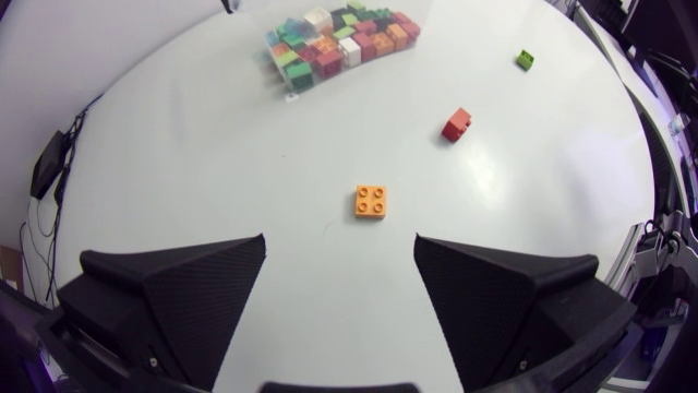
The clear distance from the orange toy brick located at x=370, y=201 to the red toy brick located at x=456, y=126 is 11.0 cm.
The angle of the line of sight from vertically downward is 16 deg.
